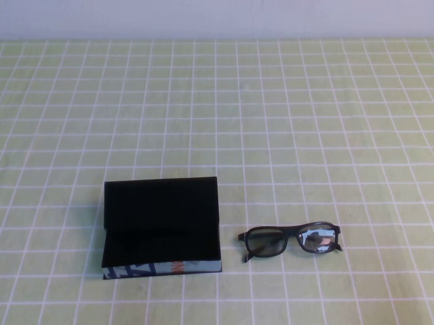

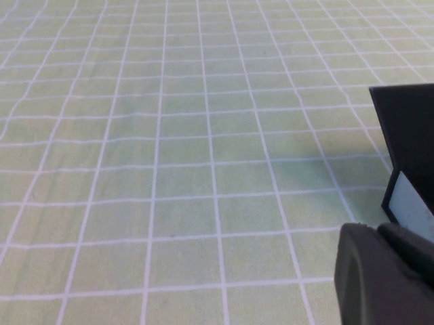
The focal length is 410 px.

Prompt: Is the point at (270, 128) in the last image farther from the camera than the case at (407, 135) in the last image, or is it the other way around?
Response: point at (270, 128) in the last image

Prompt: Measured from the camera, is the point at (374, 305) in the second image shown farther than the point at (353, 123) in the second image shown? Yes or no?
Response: No.

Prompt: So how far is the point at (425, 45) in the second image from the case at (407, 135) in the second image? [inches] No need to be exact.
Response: 12

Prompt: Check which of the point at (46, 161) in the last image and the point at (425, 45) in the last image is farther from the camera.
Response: point at (425, 45) in the last image

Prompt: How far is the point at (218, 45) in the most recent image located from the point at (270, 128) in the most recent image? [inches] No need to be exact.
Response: 8

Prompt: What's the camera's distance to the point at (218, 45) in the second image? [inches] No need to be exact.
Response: 21

